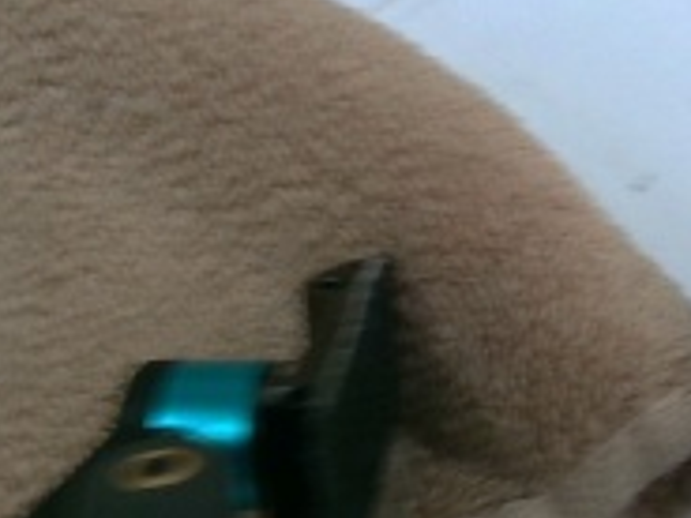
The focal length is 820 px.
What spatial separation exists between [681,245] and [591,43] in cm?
4.1

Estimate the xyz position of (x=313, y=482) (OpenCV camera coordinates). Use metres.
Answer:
(-0.003, 0.020, 0.073)

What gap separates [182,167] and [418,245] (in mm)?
36

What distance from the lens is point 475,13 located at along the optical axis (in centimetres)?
14.6

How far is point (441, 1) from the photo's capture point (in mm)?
149

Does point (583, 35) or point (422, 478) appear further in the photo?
point (583, 35)

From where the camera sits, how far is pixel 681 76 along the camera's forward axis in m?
0.130

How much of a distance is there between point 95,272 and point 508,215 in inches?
2.16

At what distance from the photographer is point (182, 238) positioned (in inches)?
4.40

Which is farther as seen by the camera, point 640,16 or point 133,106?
point 640,16

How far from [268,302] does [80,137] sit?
0.038 meters

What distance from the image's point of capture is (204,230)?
111 mm

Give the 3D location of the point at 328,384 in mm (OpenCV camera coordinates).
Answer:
(-1, 12, 76)

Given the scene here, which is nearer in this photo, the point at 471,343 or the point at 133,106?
the point at 471,343

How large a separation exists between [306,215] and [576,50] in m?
0.064

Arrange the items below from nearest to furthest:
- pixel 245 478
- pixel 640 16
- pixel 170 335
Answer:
pixel 245 478
pixel 170 335
pixel 640 16

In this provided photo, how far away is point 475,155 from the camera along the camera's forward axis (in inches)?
3.80

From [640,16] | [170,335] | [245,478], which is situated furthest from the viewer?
[640,16]

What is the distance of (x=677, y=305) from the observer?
87mm

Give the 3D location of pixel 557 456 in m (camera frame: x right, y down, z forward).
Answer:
(0.023, 0.021, 0.084)

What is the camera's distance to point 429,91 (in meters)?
0.101

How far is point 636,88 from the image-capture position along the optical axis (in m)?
0.131
